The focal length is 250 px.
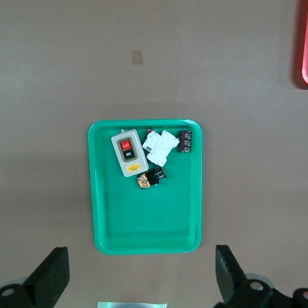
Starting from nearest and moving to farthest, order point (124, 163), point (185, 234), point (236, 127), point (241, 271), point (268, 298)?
point (268, 298)
point (241, 271)
point (124, 163)
point (236, 127)
point (185, 234)

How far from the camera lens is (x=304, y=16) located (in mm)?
560

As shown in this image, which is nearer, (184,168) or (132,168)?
(132,168)

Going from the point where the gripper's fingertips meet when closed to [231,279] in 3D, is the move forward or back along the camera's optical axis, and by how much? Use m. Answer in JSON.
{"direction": "back", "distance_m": 0.051}

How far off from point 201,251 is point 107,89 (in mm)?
477

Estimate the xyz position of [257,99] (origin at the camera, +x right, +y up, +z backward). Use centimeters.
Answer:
(24.8, 13.0, -58.8)

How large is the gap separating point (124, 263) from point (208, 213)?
0.843 feet

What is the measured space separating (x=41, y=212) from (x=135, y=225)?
238 mm

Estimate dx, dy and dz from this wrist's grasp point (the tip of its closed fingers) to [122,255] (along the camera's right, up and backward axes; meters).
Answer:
(-0.075, -0.201, -0.485)

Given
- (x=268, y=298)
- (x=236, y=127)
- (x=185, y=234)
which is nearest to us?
(x=268, y=298)

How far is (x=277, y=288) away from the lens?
2.198 ft

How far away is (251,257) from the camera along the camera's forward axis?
2.146ft

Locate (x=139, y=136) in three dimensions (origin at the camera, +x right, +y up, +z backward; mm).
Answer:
(-34, 40, -587)

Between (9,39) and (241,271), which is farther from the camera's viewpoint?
(9,39)

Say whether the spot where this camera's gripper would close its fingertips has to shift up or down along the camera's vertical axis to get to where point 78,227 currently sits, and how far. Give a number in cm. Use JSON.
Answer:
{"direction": "down", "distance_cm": 12.4}

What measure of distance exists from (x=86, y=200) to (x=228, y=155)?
36.8 centimetres

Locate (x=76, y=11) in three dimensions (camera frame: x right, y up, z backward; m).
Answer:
(-0.171, 0.315, -0.554)

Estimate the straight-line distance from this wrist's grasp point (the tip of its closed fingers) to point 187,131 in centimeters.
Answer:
43.6

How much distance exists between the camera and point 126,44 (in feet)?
1.856

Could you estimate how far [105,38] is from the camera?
56.3 centimetres

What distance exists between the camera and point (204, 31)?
0.563 m

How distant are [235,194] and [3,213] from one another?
23.23 inches

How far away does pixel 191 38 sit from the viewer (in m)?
0.565

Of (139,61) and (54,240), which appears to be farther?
(54,240)

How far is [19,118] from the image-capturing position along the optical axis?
0.591m

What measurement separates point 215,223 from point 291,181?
220mm

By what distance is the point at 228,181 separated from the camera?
620 mm
